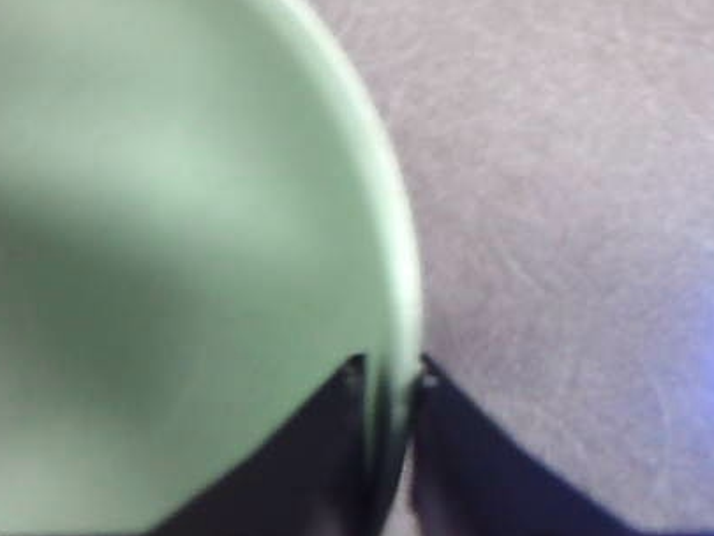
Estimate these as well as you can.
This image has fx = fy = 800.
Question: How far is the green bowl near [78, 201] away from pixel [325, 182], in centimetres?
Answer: approximately 5.5 centimetres

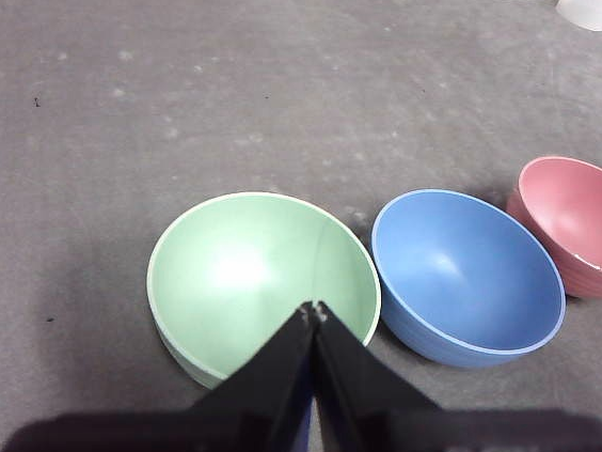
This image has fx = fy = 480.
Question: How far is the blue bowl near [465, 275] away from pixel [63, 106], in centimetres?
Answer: approximately 42.3 centimetres

